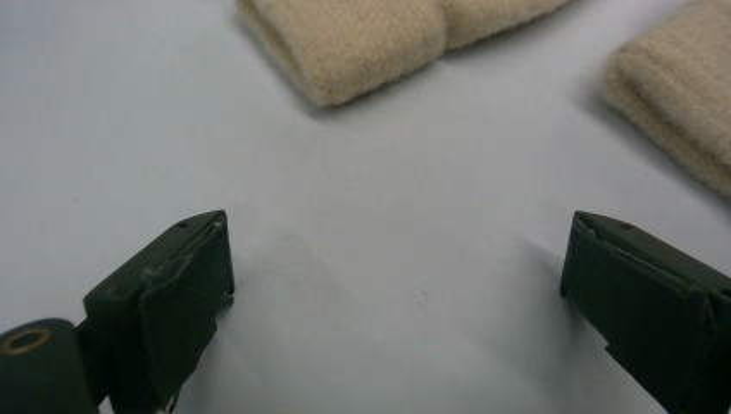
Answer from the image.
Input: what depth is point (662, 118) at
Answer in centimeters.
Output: approximately 11.4 centimeters
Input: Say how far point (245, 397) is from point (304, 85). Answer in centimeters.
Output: approximately 9.4 centimeters
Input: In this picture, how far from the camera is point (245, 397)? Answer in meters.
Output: approximately 0.087 meters
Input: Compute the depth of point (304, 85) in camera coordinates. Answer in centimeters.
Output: approximately 12.5 centimeters
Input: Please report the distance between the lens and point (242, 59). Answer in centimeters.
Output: approximately 13.9 centimeters
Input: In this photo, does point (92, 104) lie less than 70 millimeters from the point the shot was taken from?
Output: no
